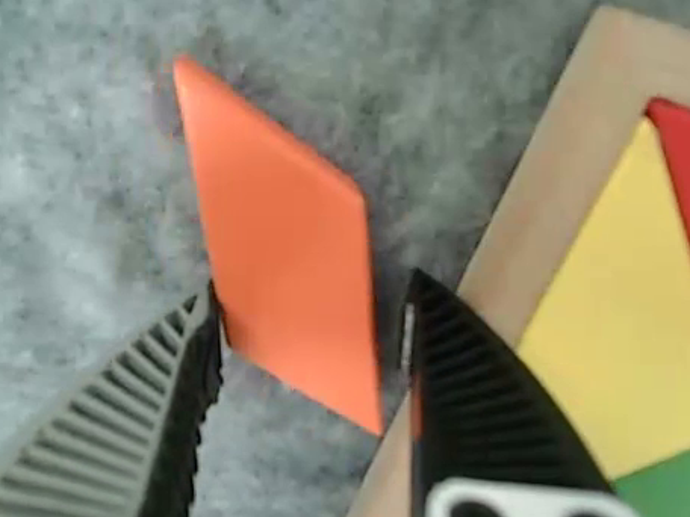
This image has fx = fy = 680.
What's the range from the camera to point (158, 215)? 11.0 centimeters
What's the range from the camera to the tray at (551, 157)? 10.6 centimeters
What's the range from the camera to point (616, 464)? 13.6 centimeters
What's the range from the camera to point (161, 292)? 11.7 centimeters
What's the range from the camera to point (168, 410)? 9.2 centimeters
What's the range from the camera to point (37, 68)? 9.6 centimeters
